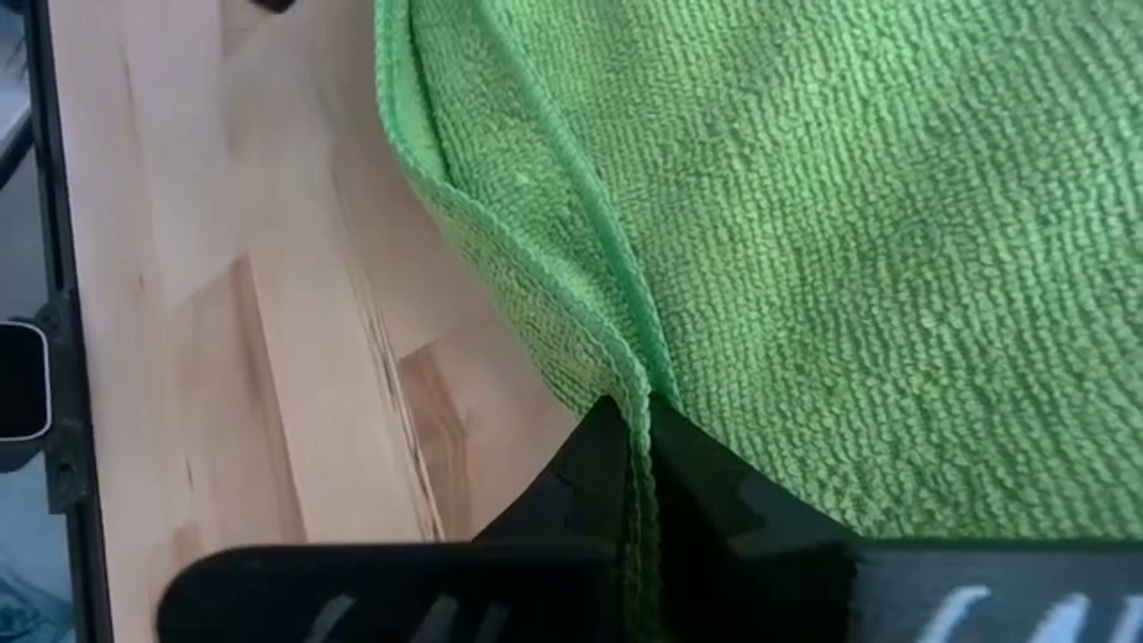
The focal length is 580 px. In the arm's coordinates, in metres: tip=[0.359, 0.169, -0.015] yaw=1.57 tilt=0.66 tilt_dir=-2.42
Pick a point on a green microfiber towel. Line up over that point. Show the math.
Green microfiber towel: at (783, 202)
Going straight down, the gripper lands at: (641, 422)
Error right in the image ≈ 0.027 m
Error up in the image ≈ 0.038 m
Image right, in the arm's axes = (cos(yaw), sin(yaw)) = (cos(1.57), sin(1.57)) = (0.001, 1.000)
Image up, in the arm's axes = (-sin(yaw), cos(yaw)) = (-1.000, 0.001)
Move = error right · image right + error up · image up = 0.027 · (0.001, 1.000) + 0.038 · (-1.000, 0.001) = (-0.038, 0.027) m
New position = tip + move = (0.359, 0.169) + (-0.038, 0.027) = (0.321, 0.196) m
Length of the move = √((-0.038)² + 0.027²) = 0.047 m
Already lined up (within 0.02 m)? 0.047 ≥ 0.02, so no
